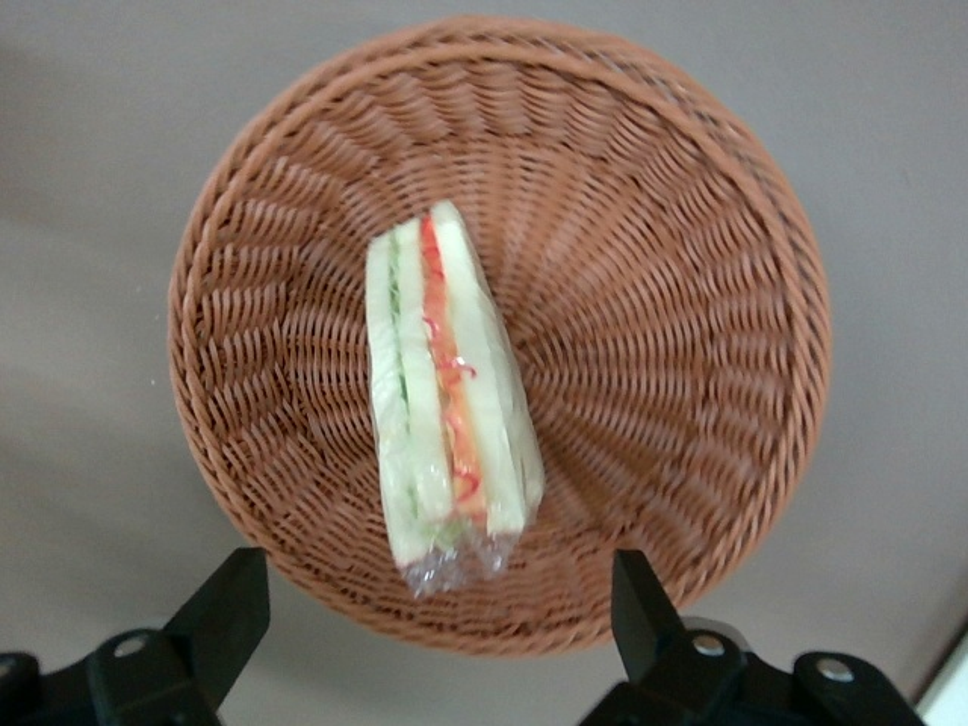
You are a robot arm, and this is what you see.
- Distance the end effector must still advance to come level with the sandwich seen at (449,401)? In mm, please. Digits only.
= 59
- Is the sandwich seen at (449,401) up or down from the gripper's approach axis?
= up
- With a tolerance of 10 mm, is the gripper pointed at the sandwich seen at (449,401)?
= No
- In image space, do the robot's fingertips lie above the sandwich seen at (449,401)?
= No
